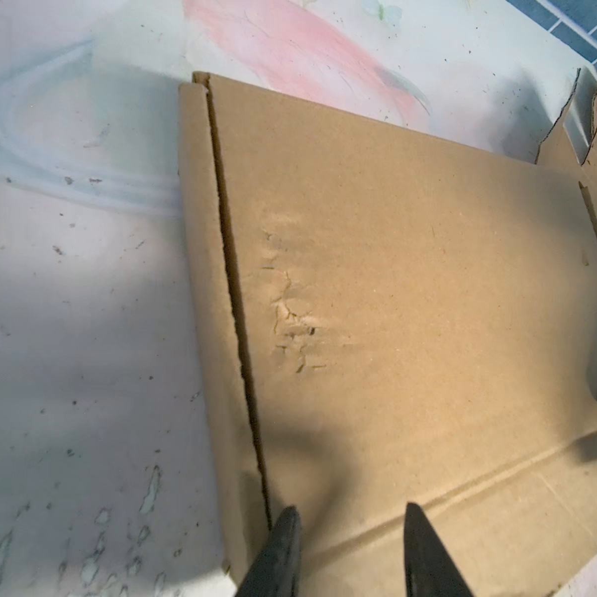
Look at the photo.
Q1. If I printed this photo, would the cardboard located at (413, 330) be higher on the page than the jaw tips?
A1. Yes.

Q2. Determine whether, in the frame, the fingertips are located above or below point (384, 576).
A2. Above.

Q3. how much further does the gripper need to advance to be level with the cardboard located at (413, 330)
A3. 0.065 m.

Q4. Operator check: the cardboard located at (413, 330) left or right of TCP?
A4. Right.

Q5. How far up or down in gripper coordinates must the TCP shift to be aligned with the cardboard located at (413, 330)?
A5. 0.022 m up.

